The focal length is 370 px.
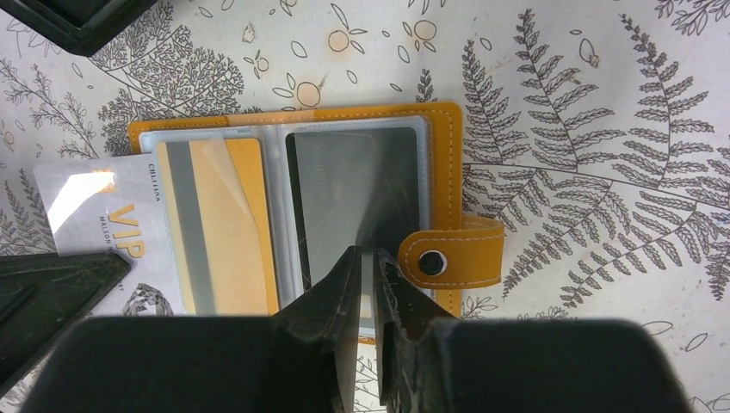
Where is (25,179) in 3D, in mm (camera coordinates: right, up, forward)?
(-211, 19, 226)

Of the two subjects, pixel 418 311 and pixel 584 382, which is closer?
pixel 584 382

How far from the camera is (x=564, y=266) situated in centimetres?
13.6

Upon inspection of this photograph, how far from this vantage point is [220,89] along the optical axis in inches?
6.54

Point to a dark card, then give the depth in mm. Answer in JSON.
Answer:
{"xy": [345, 194], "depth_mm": 154}

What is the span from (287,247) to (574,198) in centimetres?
11.8

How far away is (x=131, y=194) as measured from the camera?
0.18 metres

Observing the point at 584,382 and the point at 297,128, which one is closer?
the point at 584,382

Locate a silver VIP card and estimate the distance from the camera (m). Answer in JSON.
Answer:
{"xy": [95, 215], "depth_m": 0.184}

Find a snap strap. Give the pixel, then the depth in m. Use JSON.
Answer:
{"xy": [452, 253], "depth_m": 0.133}

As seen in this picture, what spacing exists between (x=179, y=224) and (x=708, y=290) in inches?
8.32

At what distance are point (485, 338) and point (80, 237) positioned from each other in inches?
8.66

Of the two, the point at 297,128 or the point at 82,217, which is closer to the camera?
the point at 297,128

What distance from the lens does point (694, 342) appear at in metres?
0.13

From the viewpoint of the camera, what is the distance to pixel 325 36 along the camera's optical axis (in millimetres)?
146

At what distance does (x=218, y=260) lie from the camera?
0.580 ft

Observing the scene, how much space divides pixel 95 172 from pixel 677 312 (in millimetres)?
251

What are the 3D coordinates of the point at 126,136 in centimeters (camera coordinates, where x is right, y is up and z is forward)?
(-12.5, 3.8, 19.1)

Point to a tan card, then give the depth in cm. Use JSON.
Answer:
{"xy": [215, 224], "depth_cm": 17.3}

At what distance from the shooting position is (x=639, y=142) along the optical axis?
0.394ft

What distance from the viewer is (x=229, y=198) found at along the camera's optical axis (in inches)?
6.65
